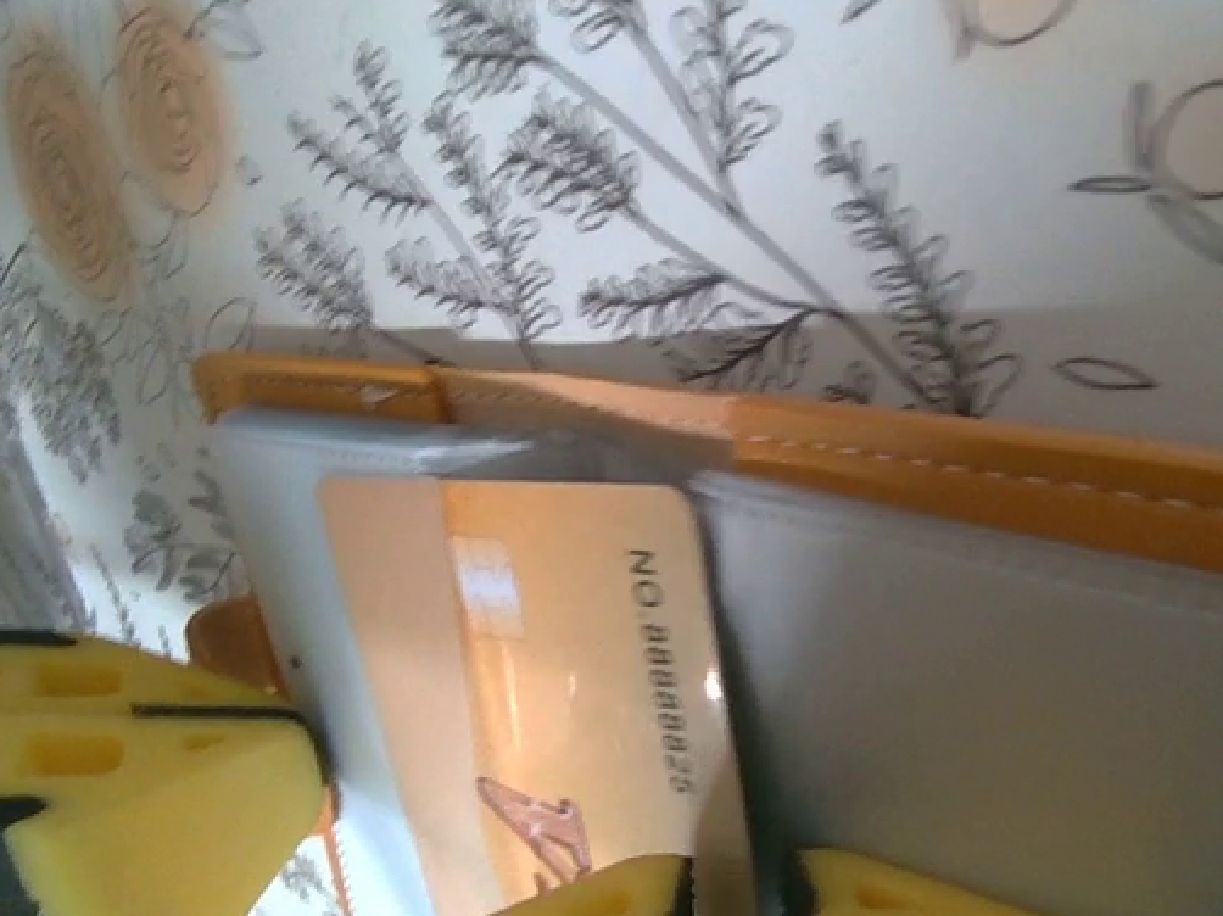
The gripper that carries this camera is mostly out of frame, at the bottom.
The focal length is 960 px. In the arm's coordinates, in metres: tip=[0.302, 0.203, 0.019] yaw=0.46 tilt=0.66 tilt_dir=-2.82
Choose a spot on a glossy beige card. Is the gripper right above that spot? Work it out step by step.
Glossy beige card: pixel (534, 629)
Where the gripper would land: (745, 895)
Gap right in the image ~ -0.022 m
Gap up in the image ~ 0.025 m
Image right, in the arm's axes = (cos(yaw), sin(yaw)) = (cos(0.46), sin(0.46)) = (0.896, 0.444)
Image up, in the arm's axes = (-sin(yaw), cos(yaw)) = (-0.444, 0.896)
Move = gap right * image right + gap up * image up = -0.022 * (0.896, 0.444) + 0.025 * (-0.444, 0.896) = (-0.031, 0.013) m
Goal = tip + move = (0.302, 0.203) + (-0.031, 0.013) = (0.271, 0.216) m
Distance to move = sqrt((-0.031)**2 + 0.013**2) = 0.034 m
Lined up (within 0.02 m)? 0.034 >= 0.02, so no
